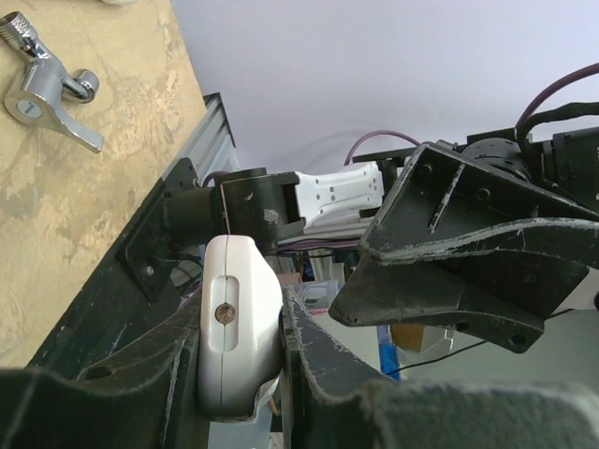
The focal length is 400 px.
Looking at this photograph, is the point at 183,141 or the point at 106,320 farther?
the point at 183,141

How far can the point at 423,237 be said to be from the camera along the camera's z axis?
0.177 m

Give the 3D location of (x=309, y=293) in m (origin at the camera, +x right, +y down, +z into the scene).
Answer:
(0.015, 0.115, 0.674)

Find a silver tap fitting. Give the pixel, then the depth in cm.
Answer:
(47, 83), 25.9 cm

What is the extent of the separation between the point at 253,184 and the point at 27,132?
185mm

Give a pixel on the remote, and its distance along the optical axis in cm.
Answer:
[238, 337], 9.8 cm

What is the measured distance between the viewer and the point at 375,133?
68.8 centimetres

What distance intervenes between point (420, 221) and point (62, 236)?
0.255 m

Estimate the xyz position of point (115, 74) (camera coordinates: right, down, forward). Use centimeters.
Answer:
(-18.2, -14.8, 38.4)

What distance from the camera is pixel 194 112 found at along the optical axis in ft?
1.847

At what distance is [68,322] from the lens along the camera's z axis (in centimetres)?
28.5

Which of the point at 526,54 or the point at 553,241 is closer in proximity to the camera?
the point at 553,241

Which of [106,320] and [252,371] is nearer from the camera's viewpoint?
[252,371]

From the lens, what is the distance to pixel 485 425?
32mm

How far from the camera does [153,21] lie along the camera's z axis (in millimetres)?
475

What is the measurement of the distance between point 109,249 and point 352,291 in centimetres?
24.3

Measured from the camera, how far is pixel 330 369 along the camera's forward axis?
74mm

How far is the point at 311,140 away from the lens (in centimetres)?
71.2

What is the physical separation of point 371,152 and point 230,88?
0.865ft
